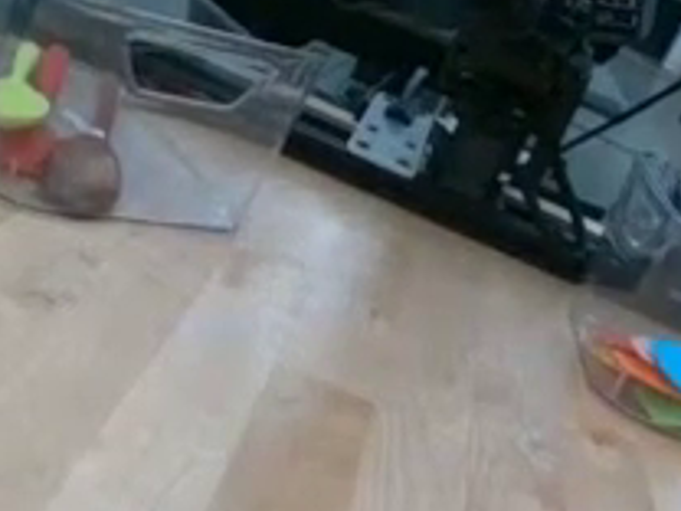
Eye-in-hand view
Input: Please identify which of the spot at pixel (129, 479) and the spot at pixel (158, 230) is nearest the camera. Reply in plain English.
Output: The spot at pixel (129, 479), it seems.
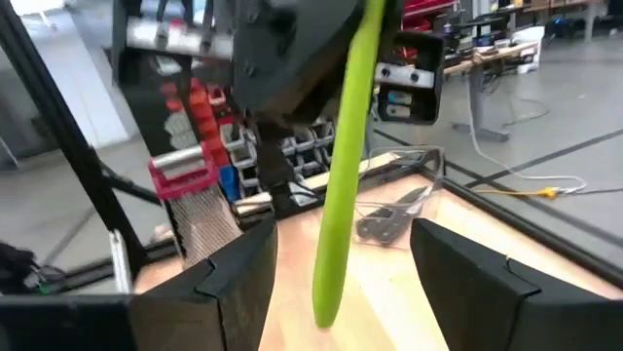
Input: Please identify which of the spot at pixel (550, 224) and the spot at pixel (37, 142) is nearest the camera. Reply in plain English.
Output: The spot at pixel (550, 224), it seems.
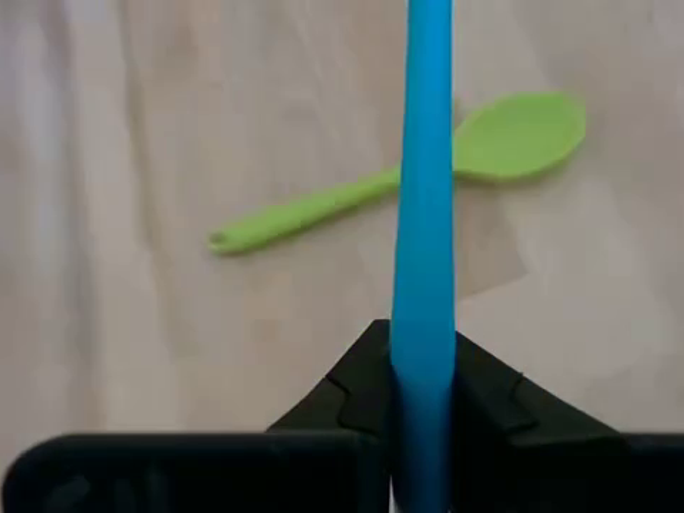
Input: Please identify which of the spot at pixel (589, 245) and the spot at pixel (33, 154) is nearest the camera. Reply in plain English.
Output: The spot at pixel (589, 245), it seems.
